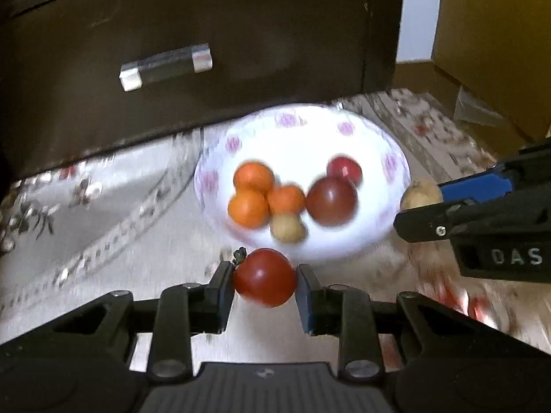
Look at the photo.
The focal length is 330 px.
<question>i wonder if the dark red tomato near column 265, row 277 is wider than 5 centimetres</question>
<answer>No</answer>
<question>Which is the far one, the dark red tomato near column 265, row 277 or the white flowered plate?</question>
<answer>The white flowered plate</answer>
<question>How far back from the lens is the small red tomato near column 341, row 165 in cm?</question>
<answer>26.7 centimetres</answer>
